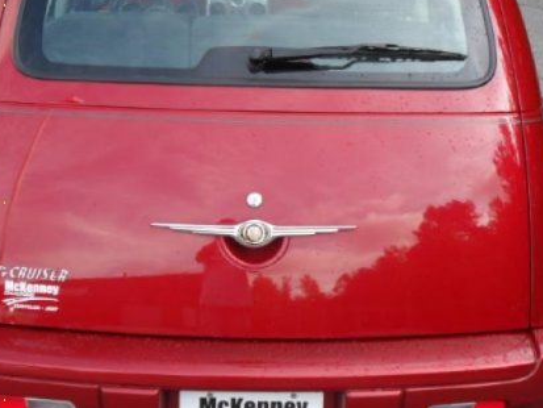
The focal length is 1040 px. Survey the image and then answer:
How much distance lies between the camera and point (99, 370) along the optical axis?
2.33 m

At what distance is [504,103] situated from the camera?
258 centimetres

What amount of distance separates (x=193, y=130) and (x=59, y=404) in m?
0.70

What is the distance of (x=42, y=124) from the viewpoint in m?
2.48

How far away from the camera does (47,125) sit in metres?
2.47

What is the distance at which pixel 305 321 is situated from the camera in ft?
7.85

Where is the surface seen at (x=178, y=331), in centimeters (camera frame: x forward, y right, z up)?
(238, -21, -29)

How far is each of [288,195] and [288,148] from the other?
0.12 meters

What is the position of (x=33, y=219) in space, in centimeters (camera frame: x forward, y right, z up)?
(241, -55, -3)

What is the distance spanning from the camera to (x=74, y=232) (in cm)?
239

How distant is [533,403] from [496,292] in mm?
281

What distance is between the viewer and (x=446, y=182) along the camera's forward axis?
2.47 meters

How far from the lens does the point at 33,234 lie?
2.40 metres

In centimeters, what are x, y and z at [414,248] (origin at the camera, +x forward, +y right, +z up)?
(243, 33, -10)

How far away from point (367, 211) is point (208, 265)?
39 cm

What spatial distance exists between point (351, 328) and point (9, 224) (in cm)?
83

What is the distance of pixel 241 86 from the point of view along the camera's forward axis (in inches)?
98.6

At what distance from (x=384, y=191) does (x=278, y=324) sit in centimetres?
40
